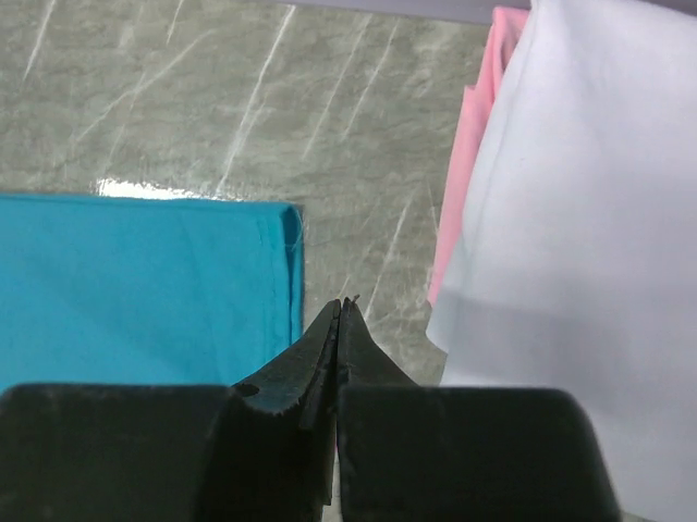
How far back from the lens is pixel (679, 293)? No need to be exact.
Close to 17 centimetres.

How far back from the lens is pixel (457, 108)? No need to be exact.
Close to 25 centimetres.

How far back from the lens is pixel (463, 23)? No need to be exact.
Close to 24 centimetres.

How far back from the lens is pixel (329, 165)? No need to be exact.
Close to 26 centimetres.

How far back from the lens is pixel (673, 165)? No need to be exact.
Close to 16 centimetres.

